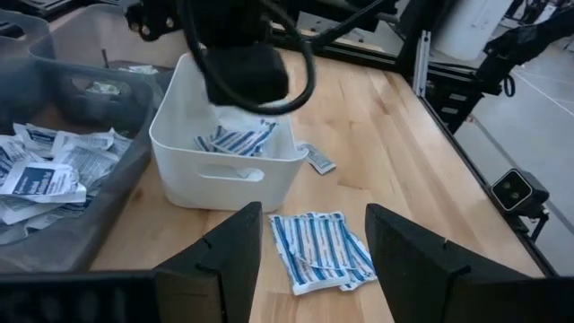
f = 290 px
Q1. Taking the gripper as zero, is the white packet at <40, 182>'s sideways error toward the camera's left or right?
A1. left

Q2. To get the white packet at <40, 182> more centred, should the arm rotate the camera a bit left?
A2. yes

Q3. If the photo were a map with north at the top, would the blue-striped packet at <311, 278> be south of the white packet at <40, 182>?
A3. yes

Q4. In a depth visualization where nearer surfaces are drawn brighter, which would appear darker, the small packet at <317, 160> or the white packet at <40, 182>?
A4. the small packet

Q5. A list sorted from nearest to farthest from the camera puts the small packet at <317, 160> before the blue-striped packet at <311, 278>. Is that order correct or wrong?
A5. wrong

